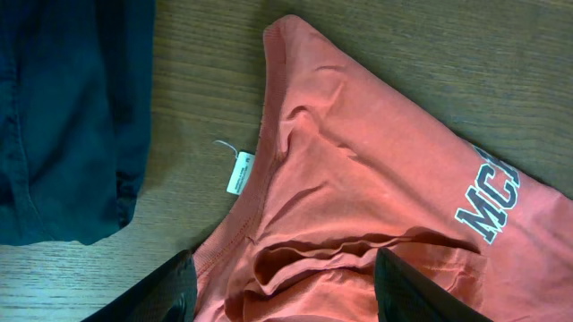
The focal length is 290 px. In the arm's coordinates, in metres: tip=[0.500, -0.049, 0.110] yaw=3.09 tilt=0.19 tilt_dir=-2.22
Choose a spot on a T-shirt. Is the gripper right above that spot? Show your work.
T-shirt: at (369, 180)
Going straight down, the gripper lands at: (270, 163)
Error right in the image ≈ 0.072 m
Error up in the image ≈ -0.014 m
Image right, in the arm's axes = (cos(yaw), sin(yaw)) = (cos(3.09), sin(3.09)) = (-0.999, 0.052)
Image up, in the arm's axes = (-sin(yaw), cos(yaw)) = (-0.052, -0.999)
Move = error right * image right + error up * image up = 0.072 * (-0.999, 0.052) + (-0.014) * (-0.052, -0.999) = (-0.071, 0.018) m
New position = tip + move = (0.500, -0.049) + (-0.071, 0.018) = (0.429, -0.031) m
Length of the move = sqrt((-0.071)^2 + 0.018^2) = 0.073 m
Lined up (within 0.02 m)? 0.073 >= 0.02, so no
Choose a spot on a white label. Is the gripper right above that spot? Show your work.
White label: at (245, 160)
Going straight down, the gripper lands at: (270, 163)
Error right in the image ≈ -0.017 m
Error up in the image ≈ 0.001 m
Image right, in the arm's axes = (cos(yaw), sin(yaw)) = (cos(3.09), sin(3.09)) = (-0.999, 0.052)
Image up, in the arm's axes = (-sin(yaw), cos(yaw)) = (-0.052, -0.999)
Move = error right * image right + error up * image up = -0.017 * (-0.999, 0.052) + 0.001 * (-0.052, -0.999) = (0.017, -0.002) m
New position = tip + move = (0.500, -0.049) + (0.017, -0.002) = (0.517, -0.051) m
Length of the move = sqrt(0.017^2 + (-0.002)^2) = 0.017 m
Lined up (within 0.02 m)? 0.017 < 0.02, so yes
